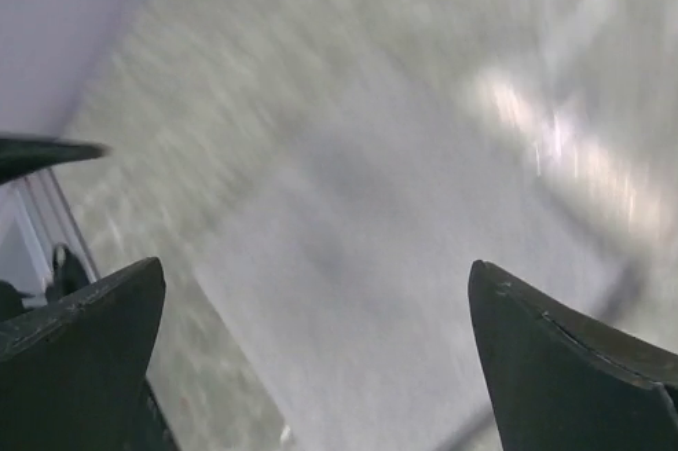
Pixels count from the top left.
Operator: Say the depth of the grey napkin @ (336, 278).
a: 16 inches b: 6 inches c: 8 inches d: 11 inches
Robot: a
